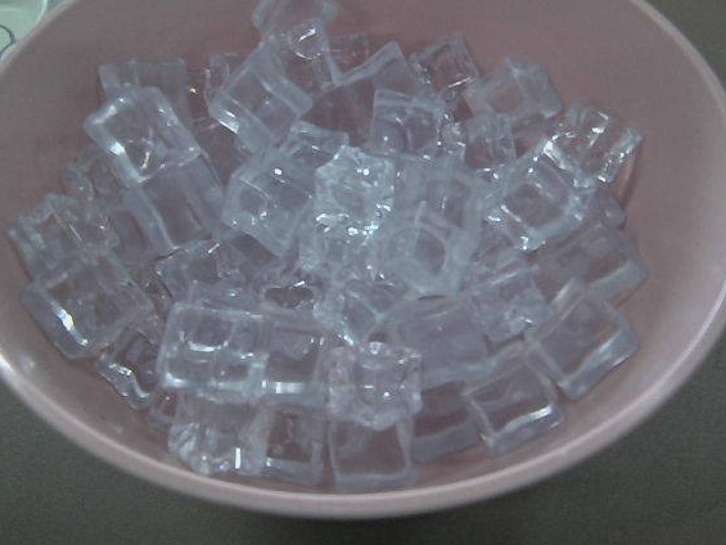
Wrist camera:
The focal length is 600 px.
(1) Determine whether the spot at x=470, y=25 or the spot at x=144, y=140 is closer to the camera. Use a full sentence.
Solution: Of the spot at x=470, y=25 and the spot at x=144, y=140, the lower depth value goes to the spot at x=144, y=140.
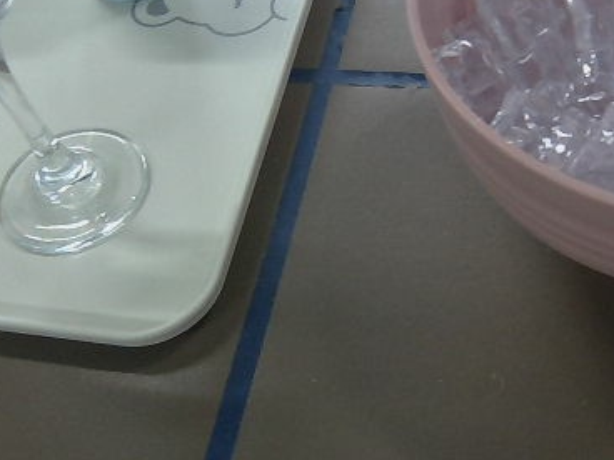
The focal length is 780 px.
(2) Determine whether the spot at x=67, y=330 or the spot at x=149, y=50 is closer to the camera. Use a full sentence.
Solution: Of the spot at x=67, y=330 and the spot at x=149, y=50, the lower depth value goes to the spot at x=67, y=330.
